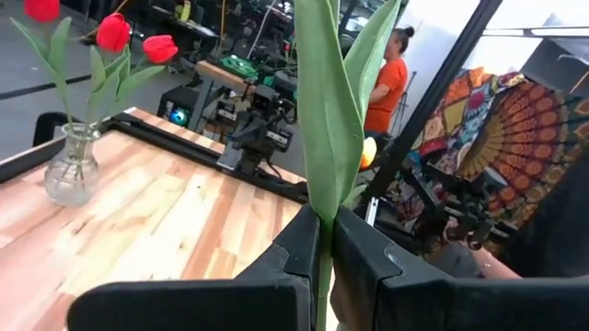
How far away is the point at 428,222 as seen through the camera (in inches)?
36.90

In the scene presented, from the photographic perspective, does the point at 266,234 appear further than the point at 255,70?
No

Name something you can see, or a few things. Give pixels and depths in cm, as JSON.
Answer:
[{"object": "green stem", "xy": [323, 157], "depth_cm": 9.6}]

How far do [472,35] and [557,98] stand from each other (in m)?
2.118

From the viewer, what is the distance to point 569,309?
1.39 inches

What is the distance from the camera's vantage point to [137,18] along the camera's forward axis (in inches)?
155.72

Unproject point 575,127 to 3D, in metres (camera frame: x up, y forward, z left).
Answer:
(0.279, 2.009, -1.894)

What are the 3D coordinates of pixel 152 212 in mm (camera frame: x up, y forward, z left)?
(-87, 575, 282)

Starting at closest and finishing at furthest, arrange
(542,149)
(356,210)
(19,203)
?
(19,203), (356,210), (542,149)

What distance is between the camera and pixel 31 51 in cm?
298.0

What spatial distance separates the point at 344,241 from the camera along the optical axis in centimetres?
8.0

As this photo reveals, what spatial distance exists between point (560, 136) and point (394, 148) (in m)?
2.034

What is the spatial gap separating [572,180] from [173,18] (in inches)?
176.35

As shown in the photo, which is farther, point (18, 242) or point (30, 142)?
point (30, 142)

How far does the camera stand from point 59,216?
0.474 meters

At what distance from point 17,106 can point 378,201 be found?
2644 mm

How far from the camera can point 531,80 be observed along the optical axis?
244.5 centimetres

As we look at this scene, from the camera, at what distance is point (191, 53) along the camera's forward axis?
4213mm
